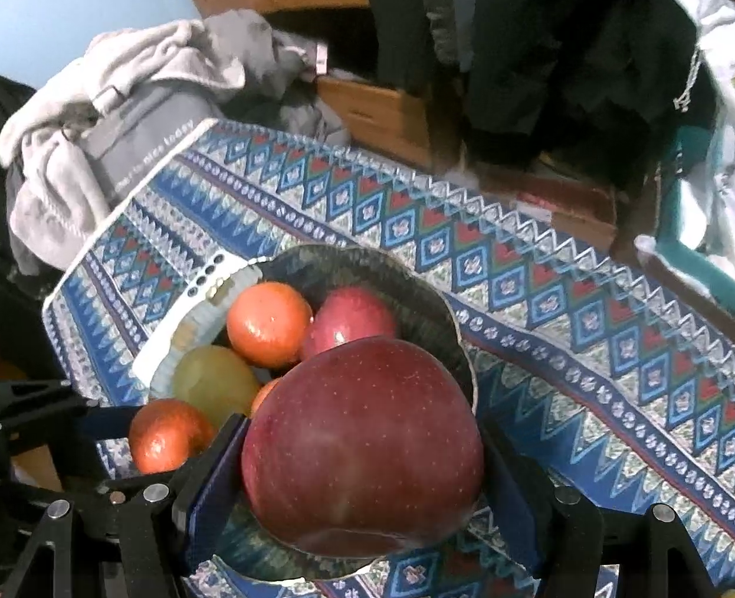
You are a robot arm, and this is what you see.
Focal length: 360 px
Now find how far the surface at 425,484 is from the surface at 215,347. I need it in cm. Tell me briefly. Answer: The Euclidean distance from the surface at 215,347 to the surface at 425,484 measures 21.5 centimeters.
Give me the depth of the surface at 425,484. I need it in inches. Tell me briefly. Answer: Seen from the camera, the surface at 425,484 lies at a depth of 2.9 inches.
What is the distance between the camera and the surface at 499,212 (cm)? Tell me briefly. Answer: The range from the camera to the surface at 499,212 is 29.2 centimeters.
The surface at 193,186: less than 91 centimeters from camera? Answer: yes
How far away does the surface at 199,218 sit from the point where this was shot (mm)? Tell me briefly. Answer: The camera sees the surface at 199,218 at a depth of 403 millimeters.
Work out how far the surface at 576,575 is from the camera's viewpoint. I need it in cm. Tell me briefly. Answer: The surface at 576,575 sits 4.4 centimeters from the camera.
